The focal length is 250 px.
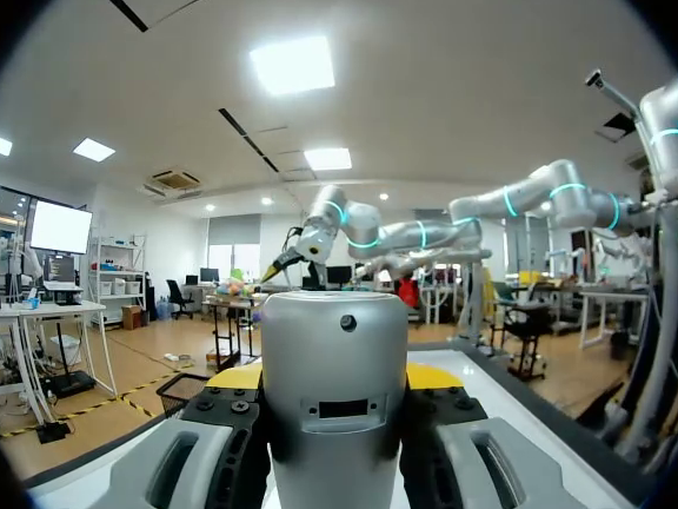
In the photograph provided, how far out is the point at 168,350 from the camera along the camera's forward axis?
246.6cm

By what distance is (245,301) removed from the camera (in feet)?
7.178

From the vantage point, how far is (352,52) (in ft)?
4.755

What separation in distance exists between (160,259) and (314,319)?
5661 millimetres

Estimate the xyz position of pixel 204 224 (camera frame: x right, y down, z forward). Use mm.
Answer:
(-3293, -745, 5443)

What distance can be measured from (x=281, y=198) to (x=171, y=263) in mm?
2857

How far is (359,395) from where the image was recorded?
2.67 inches

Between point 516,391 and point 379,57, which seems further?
point 379,57

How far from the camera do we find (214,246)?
5.153m

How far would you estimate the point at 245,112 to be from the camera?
6.994 ft

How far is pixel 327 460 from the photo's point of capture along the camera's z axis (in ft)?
0.205

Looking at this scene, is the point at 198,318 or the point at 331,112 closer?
the point at 331,112

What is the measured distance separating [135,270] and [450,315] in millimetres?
6027

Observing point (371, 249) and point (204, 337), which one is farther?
point (204, 337)

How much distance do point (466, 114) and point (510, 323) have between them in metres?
2.310

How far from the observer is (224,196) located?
4.281m

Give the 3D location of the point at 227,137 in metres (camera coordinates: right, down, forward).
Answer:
(-1.332, -1.412, 2.544)
